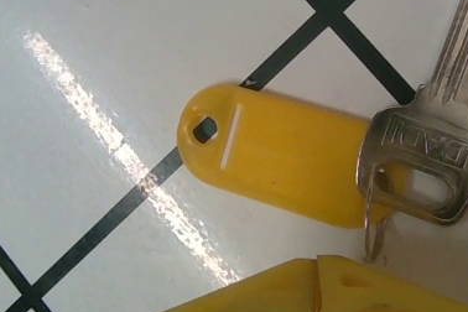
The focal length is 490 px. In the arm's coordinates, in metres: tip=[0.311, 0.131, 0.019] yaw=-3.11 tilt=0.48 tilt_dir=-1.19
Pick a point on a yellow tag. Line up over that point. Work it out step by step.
Yellow tag: at (280, 151)
Where the gripper would land: (326, 265)
Error right in the image ≈ -0.009 m
Error up in the image ≈ 0.024 m
Image right, in the arm's axes = (cos(yaw), sin(yaw)) = (cos(-3.11), sin(-3.11)) = (-1.000, -0.032)
Image up, in the arm's axes = (-sin(yaw), cos(yaw)) = (0.032, -1.000)
Move = error right * image right + error up * image up = -0.009 * (-1.000, -0.032) + 0.024 * (0.032, -1.000) = (0.010, -0.024) m
New position = tip + move = (0.311, 0.131) + (0.010, -0.024) = (0.321, 0.107) m
Distance to move = sqrt(0.010^2 + (-0.024)^2) = 0.026 m
Already lined up (within 0.02 m)? 0.026 >= 0.02, so no
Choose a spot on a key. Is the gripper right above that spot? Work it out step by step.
Key: at (429, 135)
Where the gripper would land: (326, 265)
Error right in the image ≈ 0.021 m
Error up in the image ≈ 0.027 m
Image right, in the arm's axes = (cos(yaw), sin(yaw)) = (cos(-3.11), sin(-3.11)) = (-1.000, -0.032)
Image up, in the arm's axes = (-sin(yaw), cos(yaw)) = (0.032, -1.000)
Move = error right * image right + error up * image up = 0.021 * (-1.000, -0.032) + 0.027 * (0.032, -1.000) = (-0.020, -0.028) m
New position = tip + move = (0.311, 0.131) + (-0.020, -0.028) = (0.291, 0.103) m
Distance to move = sqrt((-0.020)^2 + (-0.028)^2) = 0.034 m
Lined up (within 0.02 m)? 0.034 >= 0.02, so no
